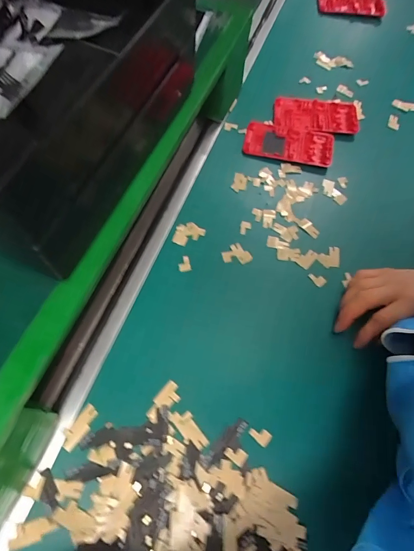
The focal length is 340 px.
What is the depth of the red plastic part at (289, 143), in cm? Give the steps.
Opposite edges: (244, 137), (333, 152)
Actual span ≈ 12.8 cm
Apparent span = sqrt((333 - 244)^2 + (152 - 137)^2) = 90 px
Distance = focal length * actual span / apparent span = 340 * 12.8 / 90 = 48.4 cm
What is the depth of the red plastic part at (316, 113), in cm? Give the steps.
Opposite edges: (273, 112), (359, 120)
Actual span ≈ 12.7 cm
Apparent span = sqrt((359 - 273)^2 + (120 - 112)^2) = 86 px
Distance = focal length * actual span / apparent span = 340 * 12.7 / 86 = 50.2 cm
